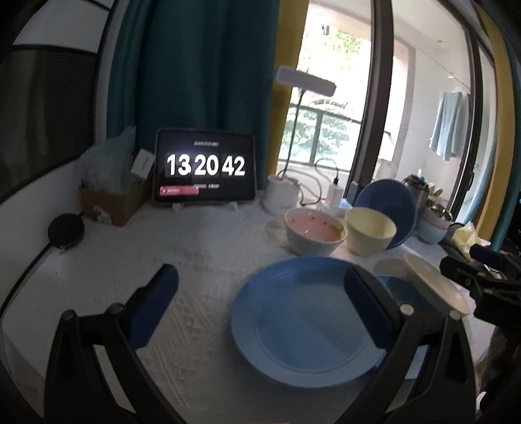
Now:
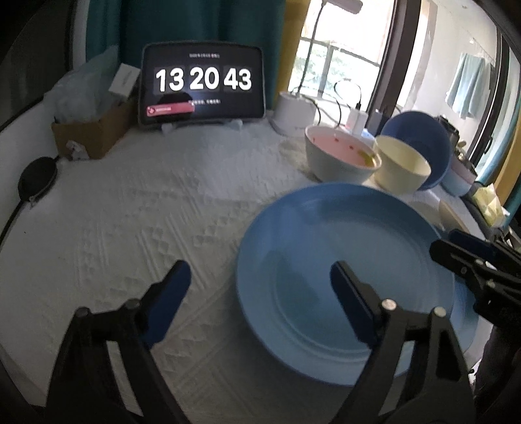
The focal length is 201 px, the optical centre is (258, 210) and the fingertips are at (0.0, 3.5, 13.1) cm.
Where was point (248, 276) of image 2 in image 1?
[238, 320]
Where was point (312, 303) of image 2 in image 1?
[282, 339]
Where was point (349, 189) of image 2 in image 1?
[319, 261]
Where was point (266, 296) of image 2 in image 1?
[250, 333]
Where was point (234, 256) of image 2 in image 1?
[229, 309]
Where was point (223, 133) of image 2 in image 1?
[222, 214]
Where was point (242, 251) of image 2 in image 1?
[234, 306]
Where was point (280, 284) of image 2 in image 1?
[260, 327]
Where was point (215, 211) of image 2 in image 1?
[216, 278]
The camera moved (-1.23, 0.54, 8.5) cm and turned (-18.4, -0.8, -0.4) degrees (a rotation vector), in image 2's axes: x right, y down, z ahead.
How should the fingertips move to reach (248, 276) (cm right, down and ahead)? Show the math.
Same point in image 1: (238, 320)
Lens distortion: too large to triangulate
Depth ≈ 14.0 cm
Right of the camera ≈ -0.7 cm
Down from the camera ≈ 4.8 cm
From the fingertips = (right, down, depth) − fingertips = (-0.7, 4.8, 14.0) − (0.0, 3.5, 13.1) = (-0.7, 1.3, 0.9) cm
Would the fingertips close on that exact spot? maybe
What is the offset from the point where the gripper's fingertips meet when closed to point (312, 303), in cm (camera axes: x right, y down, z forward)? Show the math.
Same point in image 1: (282, 339)
Lens distortion: too large to triangulate
Depth ≈ 13.9 cm
Right of the camera ≈ 4.1 cm
Down from the camera ≈ 7.2 cm
From the fingertips = (right, down, depth) − fingertips = (4.1, 7.2, 13.9) − (0.0, 3.5, 13.1) = (4.1, 3.7, 0.8) cm
Would the fingertips close on that exact spot? no
